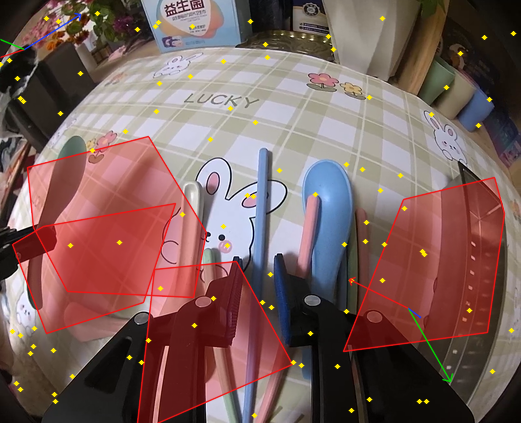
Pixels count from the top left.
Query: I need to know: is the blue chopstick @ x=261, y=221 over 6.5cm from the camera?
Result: yes
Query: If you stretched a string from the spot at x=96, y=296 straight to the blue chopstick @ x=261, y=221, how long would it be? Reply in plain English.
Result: Measured in 3D, the distance from the spot at x=96, y=296 to the blue chopstick @ x=261, y=221 is 15.9cm.
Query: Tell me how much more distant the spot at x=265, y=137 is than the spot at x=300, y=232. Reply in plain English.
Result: Relative to the spot at x=300, y=232, the spot at x=265, y=137 is further back by 3.6cm.
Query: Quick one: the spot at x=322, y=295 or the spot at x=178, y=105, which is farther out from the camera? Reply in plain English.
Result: Given the spot at x=178, y=105 and the spot at x=322, y=295, the farther one from the lens is the spot at x=178, y=105.
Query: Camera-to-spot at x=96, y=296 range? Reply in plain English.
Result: By my estimate, the spot at x=96, y=296 is 12.3cm from the camera.
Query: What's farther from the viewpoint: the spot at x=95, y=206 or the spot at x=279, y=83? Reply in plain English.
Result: Looking at the spot at x=95, y=206 and the spot at x=279, y=83, the one further back is the spot at x=279, y=83.
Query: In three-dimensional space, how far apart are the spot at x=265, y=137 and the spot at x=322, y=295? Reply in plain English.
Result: A string stretched from the spot at x=265, y=137 to the spot at x=322, y=295 would measure 13.8cm.
